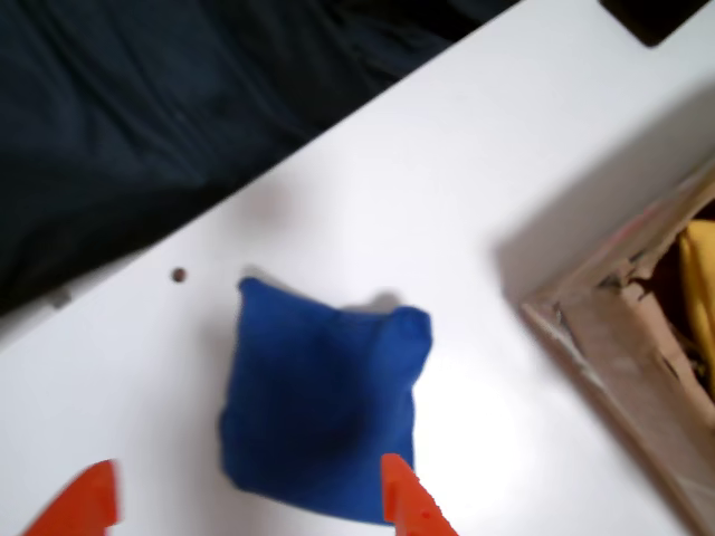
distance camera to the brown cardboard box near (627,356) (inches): 5.1
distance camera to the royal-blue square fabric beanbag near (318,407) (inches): 6.5
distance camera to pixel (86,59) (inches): 8.5
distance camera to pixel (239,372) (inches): 6.8
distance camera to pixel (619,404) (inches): 5.9
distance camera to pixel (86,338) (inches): 8.1
